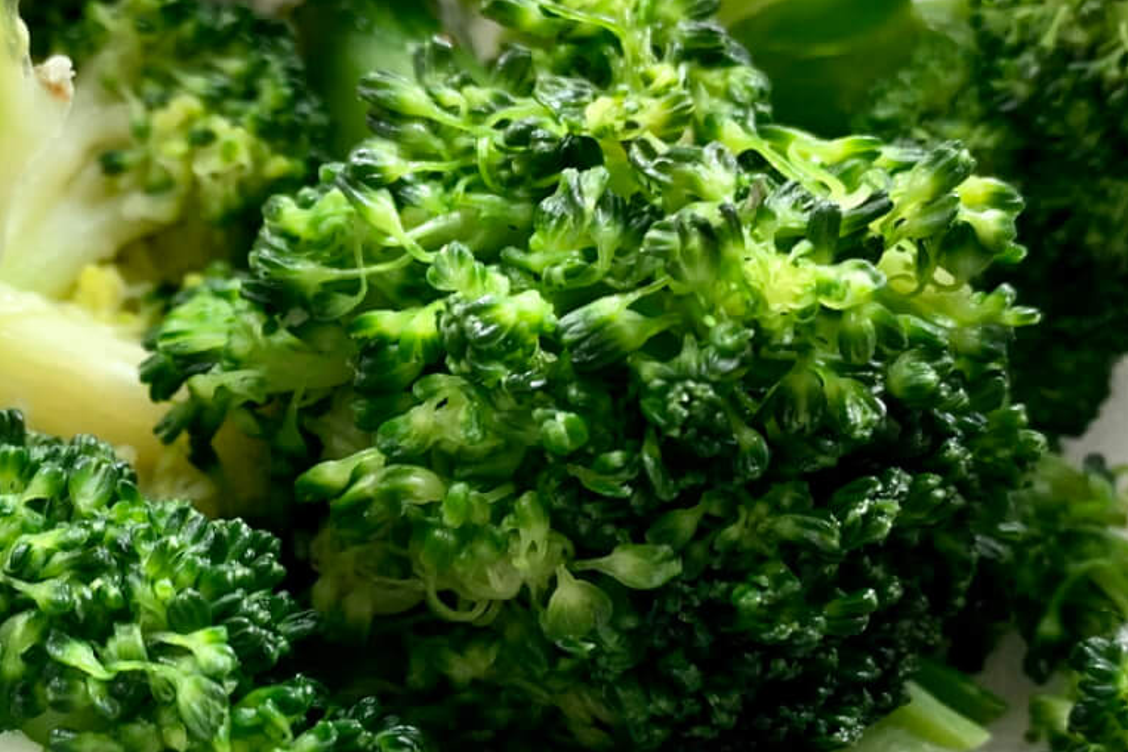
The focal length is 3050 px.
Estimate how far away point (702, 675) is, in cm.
15.5
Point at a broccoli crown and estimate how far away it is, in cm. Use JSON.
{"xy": [116, 718], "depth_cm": 14.7}
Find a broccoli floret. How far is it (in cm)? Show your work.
Position in the image: (616, 388)
Edge pixels: (267, 236), (974, 551)
Size in the image = sqrt((974 - 267)^2 + (551 - 236)^2) = 774 px
Real size ≈ 3.9 cm
Distance from the camera = focal length * real size / size in the image = 3050 * 3.9 / 774 = 15.4 cm
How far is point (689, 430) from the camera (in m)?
0.148
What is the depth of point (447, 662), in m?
0.158
